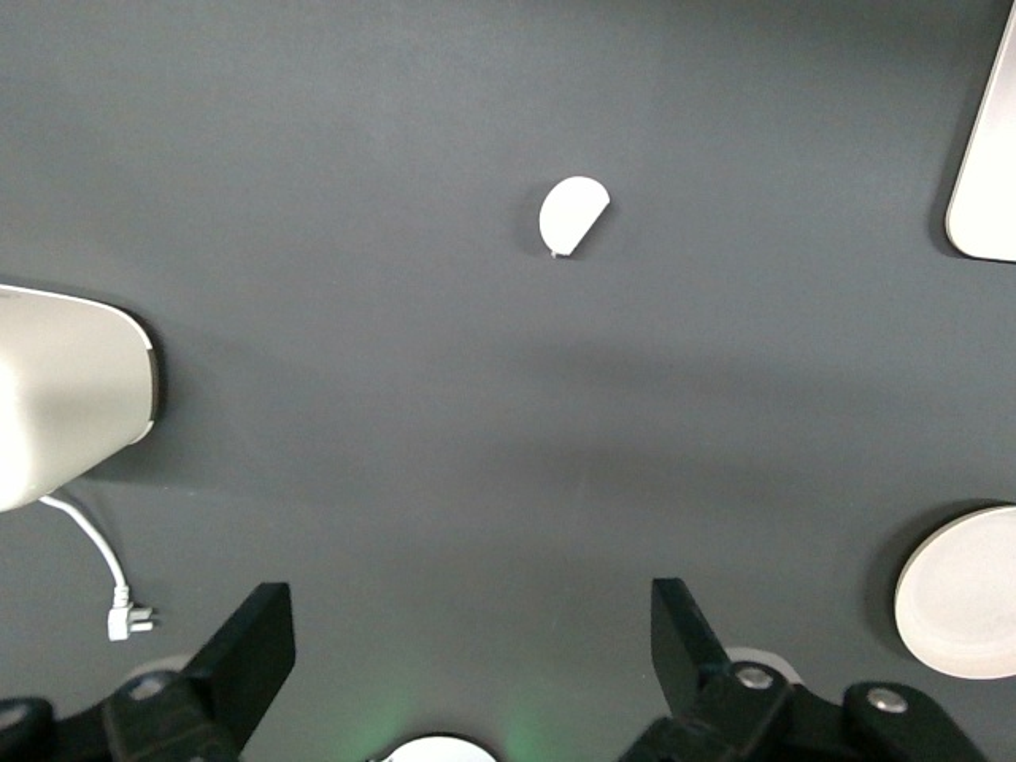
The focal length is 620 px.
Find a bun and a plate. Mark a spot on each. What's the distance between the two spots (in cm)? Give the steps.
Bun: at (572, 215), depth ≈ 49.3 cm
Plate: at (959, 597), depth ≈ 60.7 cm
Difference across the image ≈ 52.8 cm
Depth difference = 60.7 - 49.3 = 11.4 cm
Straight-line distance = √(difference across the image² + depth difference²) = √(52.8² + 11.4²) = 54.0 cm
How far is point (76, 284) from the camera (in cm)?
54.8
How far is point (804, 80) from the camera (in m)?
0.485
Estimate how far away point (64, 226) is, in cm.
53.3
